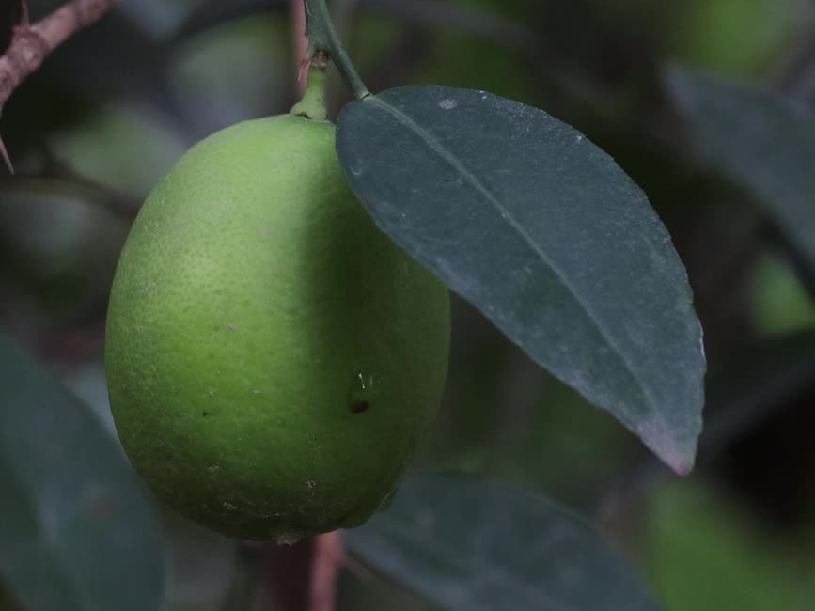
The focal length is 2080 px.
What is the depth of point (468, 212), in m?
0.252
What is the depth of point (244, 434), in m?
0.261
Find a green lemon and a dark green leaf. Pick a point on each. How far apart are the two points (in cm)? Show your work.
Green lemon: pixel (271, 339), depth ~ 26.1 cm
Dark green leaf: pixel (537, 245), depth ~ 25.1 cm
Difference across the image ~ 3.6 cm
Depth difference = 26.1 - 25.1 = 1.0 cm
Distance = sqrt(difference across the image**2 + depth difference**2) = sqrt(3.6**2 + 1.0**2) = 3.7 cm
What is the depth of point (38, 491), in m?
0.362
